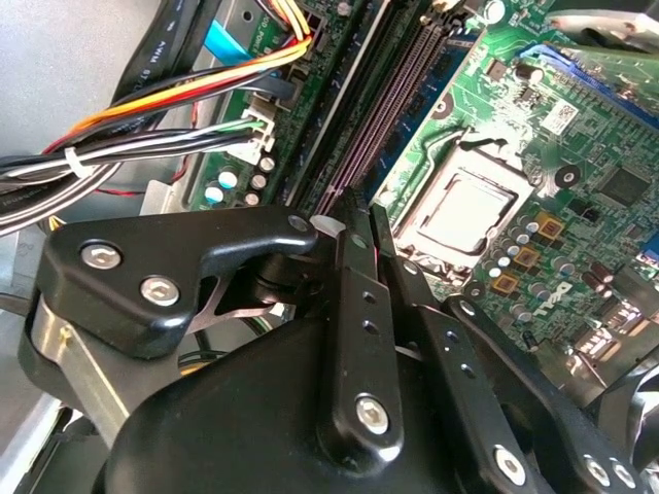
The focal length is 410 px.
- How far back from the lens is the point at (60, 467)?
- 20.0cm
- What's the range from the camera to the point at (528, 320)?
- 23.0cm
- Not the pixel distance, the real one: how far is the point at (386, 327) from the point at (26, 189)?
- 11.5cm
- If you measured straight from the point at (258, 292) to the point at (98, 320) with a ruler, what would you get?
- 5.1cm
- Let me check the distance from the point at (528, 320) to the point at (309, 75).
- 17.8cm
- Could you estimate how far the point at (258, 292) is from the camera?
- 11.7cm
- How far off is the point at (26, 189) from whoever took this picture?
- 12.2cm
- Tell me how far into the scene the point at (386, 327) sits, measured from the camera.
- 9.1cm
